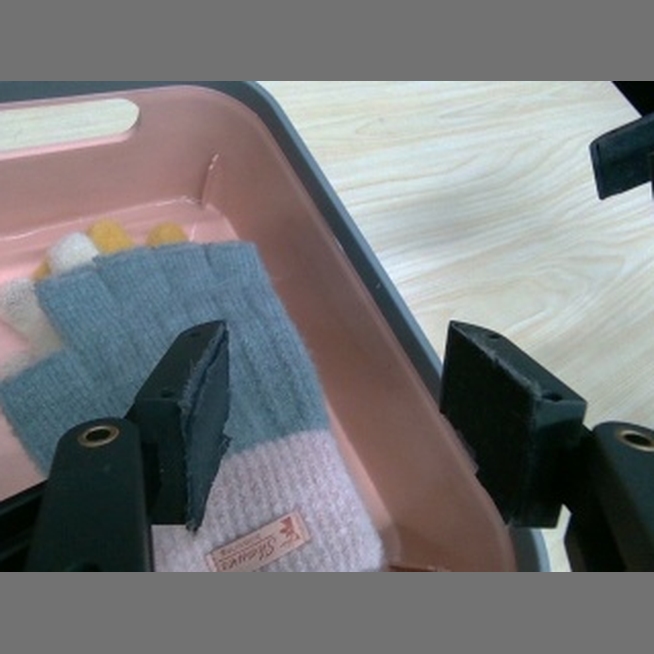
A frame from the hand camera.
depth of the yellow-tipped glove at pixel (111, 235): 21.6 cm
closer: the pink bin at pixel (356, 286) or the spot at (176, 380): the spot at (176, 380)
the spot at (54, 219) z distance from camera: 22.8 cm
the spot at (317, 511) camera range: 14.4 cm
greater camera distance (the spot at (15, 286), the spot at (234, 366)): the spot at (15, 286)
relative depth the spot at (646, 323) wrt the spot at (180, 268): 19.4 cm
